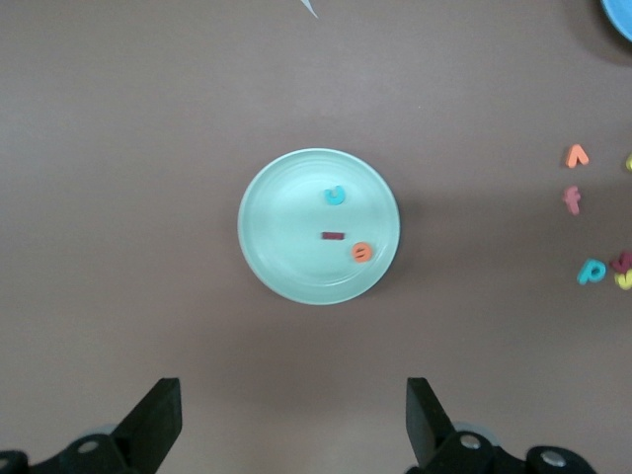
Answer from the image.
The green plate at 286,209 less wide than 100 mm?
no
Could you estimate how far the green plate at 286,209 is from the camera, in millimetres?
485 mm
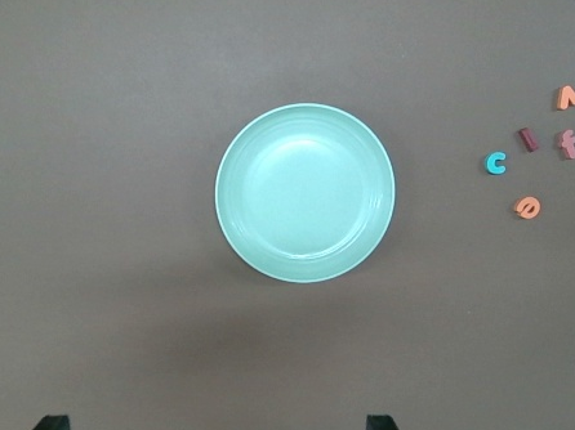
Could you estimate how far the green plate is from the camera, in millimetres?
565 mm
